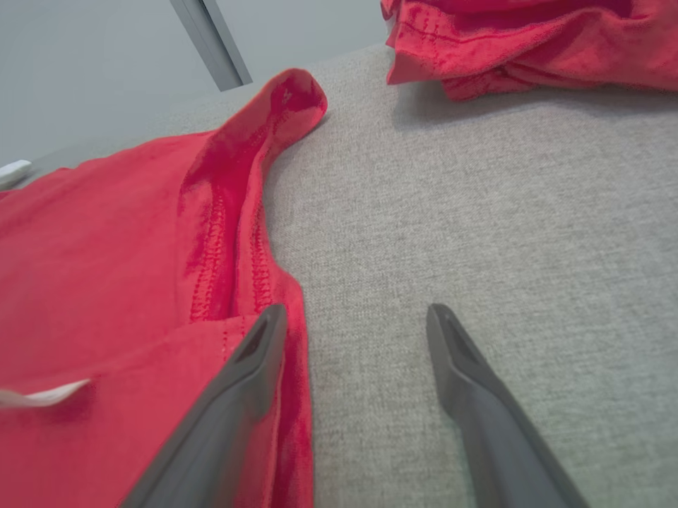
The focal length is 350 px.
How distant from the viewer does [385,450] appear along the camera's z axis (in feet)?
0.270

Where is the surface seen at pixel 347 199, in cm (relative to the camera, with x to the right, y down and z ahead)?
(0.3, -2.3, 14.6)

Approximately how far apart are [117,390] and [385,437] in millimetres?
88

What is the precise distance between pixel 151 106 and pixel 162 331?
26.19 inches

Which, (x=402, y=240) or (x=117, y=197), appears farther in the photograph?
(x=117, y=197)

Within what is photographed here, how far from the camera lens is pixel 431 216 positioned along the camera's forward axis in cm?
12.7

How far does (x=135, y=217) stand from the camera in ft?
0.589

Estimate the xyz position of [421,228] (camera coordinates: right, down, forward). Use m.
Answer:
(0.030, -0.009, 0.125)

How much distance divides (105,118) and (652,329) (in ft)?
2.716

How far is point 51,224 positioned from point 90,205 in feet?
0.081

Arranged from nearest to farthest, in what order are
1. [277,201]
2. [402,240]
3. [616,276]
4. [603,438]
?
[603,438]
[616,276]
[402,240]
[277,201]

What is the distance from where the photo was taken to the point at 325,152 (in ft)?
0.576

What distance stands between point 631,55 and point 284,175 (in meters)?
0.144

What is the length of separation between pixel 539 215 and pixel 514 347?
0.050 metres

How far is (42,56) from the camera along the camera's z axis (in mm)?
593

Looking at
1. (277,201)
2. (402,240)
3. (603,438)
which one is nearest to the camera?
(603,438)

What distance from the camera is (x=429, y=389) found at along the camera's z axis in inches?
3.51

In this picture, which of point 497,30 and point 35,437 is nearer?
point 35,437

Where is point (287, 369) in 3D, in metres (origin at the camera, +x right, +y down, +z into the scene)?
(-0.015, 0.033, 0.097)

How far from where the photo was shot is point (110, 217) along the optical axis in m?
0.186

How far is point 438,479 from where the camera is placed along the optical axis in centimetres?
7.6

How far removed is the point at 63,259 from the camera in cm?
17.3

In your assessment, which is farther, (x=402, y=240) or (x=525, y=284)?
(x=402, y=240)
